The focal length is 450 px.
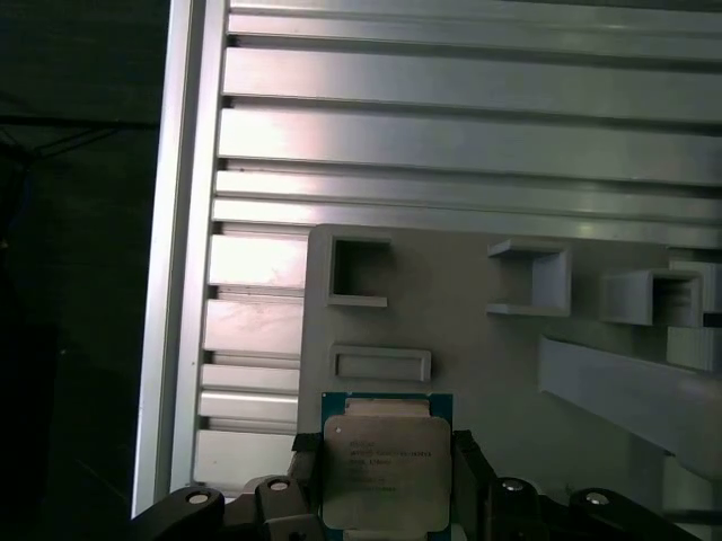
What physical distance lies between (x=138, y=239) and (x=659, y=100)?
44.82 inches

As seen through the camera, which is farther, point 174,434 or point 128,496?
point 128,496

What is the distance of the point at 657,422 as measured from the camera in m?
0.16

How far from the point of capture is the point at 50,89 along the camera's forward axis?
1.16 metres

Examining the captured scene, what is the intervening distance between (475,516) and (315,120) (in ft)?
0.77

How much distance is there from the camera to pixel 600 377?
0.20 meters

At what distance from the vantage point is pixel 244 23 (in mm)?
282

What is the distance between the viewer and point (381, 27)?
282 millimetres

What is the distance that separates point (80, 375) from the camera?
1.11m

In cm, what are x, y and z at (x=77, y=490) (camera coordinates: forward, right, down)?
(109.9, -69.9, 53.6)

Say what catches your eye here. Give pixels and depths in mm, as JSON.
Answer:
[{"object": "cpu", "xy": [385, 473], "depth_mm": 148}, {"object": "plate", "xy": [474, 338], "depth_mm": 265}, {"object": "shallow rectangular pocket", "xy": [381, 364], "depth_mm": 255}]

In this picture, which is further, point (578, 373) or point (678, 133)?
point (678, 133)

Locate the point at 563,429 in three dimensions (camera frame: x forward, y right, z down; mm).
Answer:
(263, 121, 92)

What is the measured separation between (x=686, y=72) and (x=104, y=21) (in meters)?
1.36

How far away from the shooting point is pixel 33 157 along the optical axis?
104.5cm

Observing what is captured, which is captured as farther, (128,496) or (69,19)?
(69,19)

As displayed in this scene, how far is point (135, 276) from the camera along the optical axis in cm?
112.8

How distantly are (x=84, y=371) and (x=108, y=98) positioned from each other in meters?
0.70
